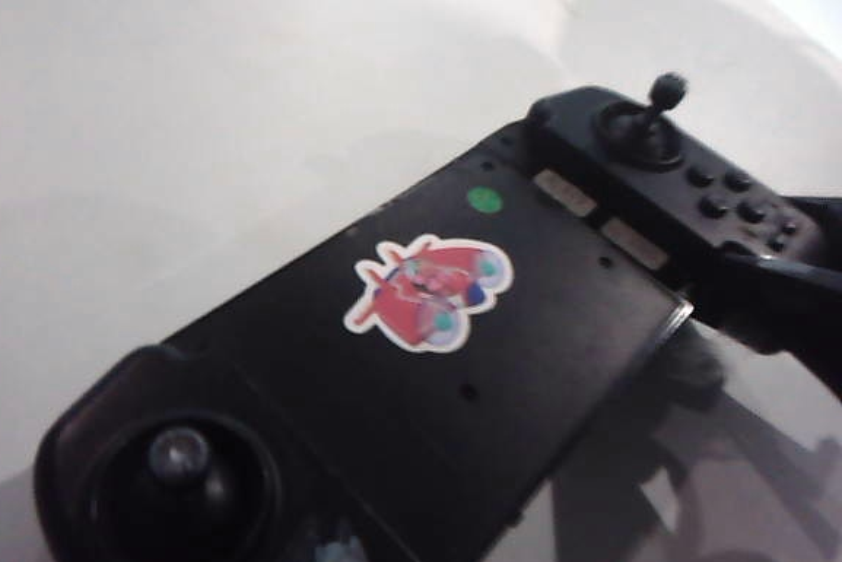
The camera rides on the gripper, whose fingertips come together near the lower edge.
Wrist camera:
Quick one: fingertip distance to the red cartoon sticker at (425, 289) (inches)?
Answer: 3.2 inches
